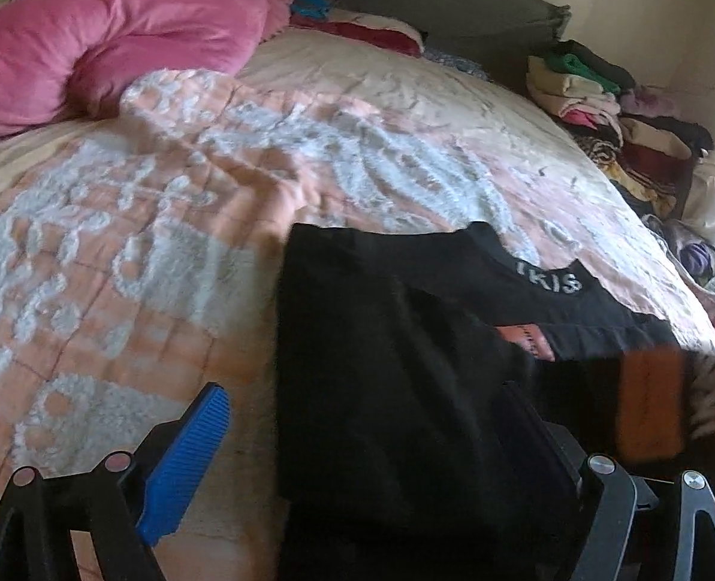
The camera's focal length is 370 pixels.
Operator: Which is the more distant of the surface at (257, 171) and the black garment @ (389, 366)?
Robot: surface at (257, 171)
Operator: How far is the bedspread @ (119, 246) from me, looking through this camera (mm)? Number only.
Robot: 197
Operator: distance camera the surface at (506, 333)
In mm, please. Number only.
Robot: 227
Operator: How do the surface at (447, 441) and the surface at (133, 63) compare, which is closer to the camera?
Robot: surface at (447, 441)
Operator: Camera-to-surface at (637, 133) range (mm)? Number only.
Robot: 1199
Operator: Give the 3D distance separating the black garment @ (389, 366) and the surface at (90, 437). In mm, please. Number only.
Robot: 141
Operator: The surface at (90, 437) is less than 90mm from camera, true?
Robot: no
